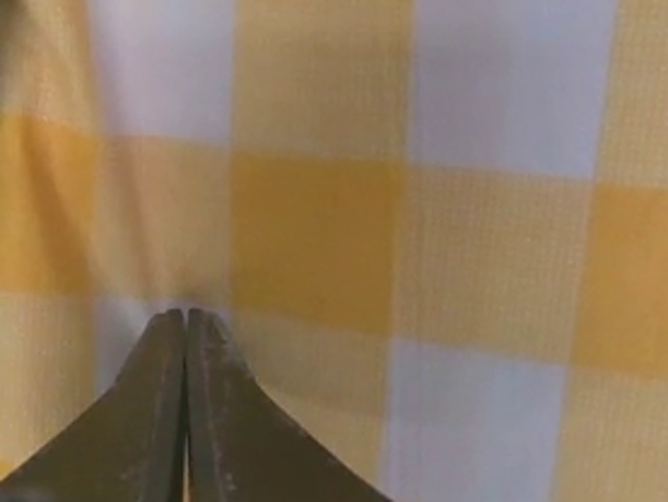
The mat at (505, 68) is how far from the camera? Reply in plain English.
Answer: About 125 mm from the camera.
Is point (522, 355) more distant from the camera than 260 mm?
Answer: no
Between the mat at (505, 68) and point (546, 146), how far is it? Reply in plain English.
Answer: roughly 11 mm
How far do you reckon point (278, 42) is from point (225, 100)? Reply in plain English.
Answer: Looks like 11 mm.
